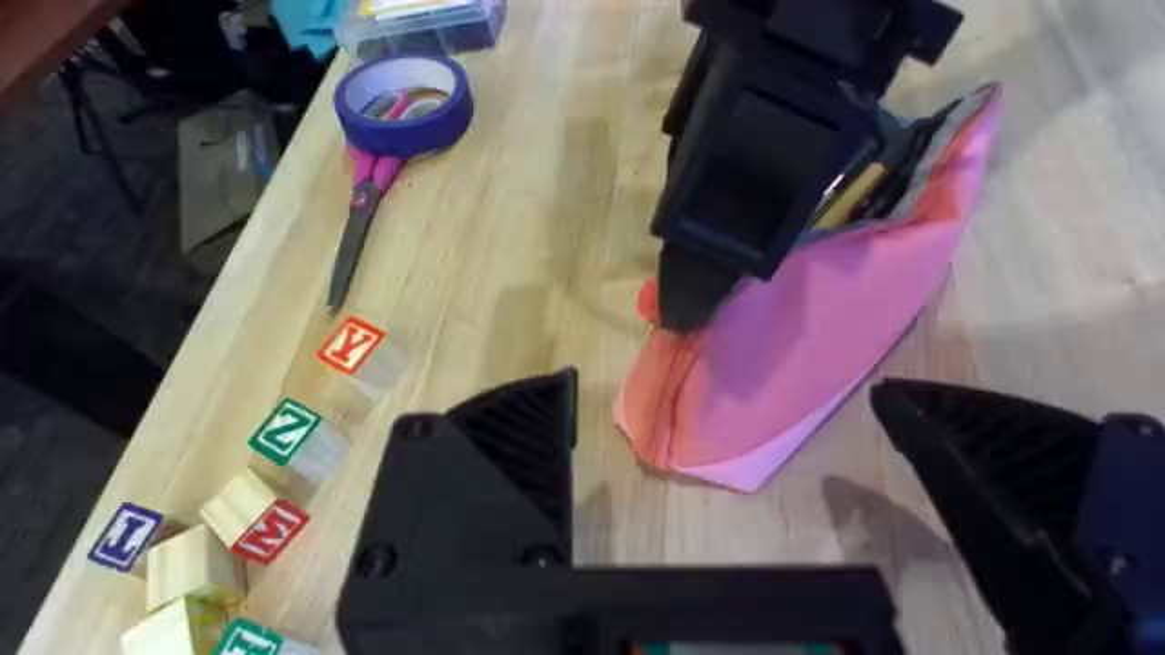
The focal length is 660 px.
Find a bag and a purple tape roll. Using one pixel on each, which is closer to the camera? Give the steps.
Bag: at (820, 346), depth ≈ 27.2 cm
Purple tape roll: at (405, 102), depth ≈ 51.1 cm
Compare the depths: 27.2 < 51.1
Answer: bag
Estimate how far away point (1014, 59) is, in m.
0.41
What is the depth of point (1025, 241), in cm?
33.9
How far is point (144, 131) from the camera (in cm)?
230.8
